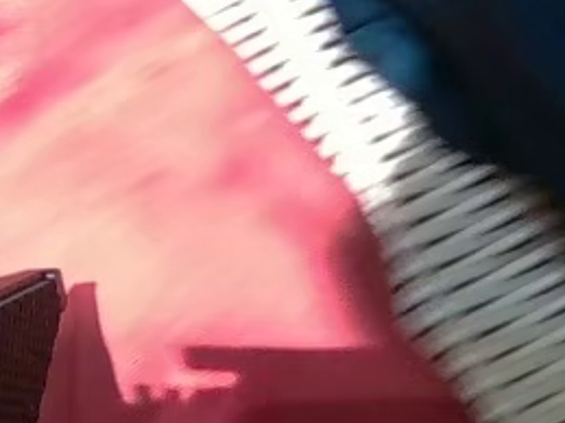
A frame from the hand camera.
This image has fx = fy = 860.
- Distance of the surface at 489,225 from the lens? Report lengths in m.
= 0.168
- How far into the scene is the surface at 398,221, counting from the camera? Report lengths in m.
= 0.171
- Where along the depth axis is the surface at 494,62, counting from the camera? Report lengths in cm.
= 13.6
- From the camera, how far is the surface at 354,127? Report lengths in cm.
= 18.0
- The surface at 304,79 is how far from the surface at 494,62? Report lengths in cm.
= 5.8
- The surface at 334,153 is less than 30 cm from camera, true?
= Yes.
